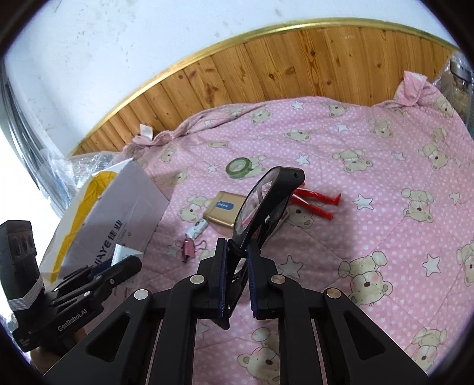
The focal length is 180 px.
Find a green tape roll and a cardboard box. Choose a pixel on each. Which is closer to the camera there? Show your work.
Green tape roll: at (239, 167), depth ≈ 33.3 cm
Cardboard box: at (119, 206), depth ≈ 25.0 cm
Comparison: 25.0 < 33.3
Closer to the camera: cardboard box
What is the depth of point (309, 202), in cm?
23.2
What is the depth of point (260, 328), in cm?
15.0
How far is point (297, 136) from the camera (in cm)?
33.1
